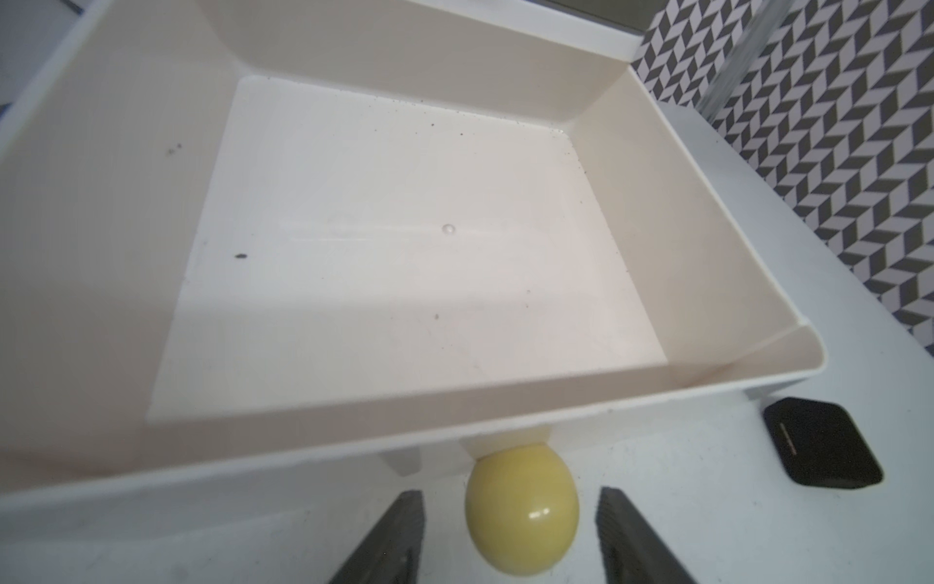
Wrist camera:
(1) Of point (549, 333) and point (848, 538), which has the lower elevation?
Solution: Point (848, 538) is lower.
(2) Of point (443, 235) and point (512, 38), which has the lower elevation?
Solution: Point (443, 235) is lower.
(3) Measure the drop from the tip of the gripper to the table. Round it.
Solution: I'd estimate 7 centimeters.
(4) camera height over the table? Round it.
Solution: It's 18 centimeters up.
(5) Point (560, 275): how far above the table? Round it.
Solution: Its height is 4 centimeters.
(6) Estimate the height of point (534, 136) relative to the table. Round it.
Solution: Its height is 6 centimeters.
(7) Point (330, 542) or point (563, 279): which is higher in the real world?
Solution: Point (563, 279) is higher.
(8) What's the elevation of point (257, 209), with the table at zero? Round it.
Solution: Its height is 4 centimeters.
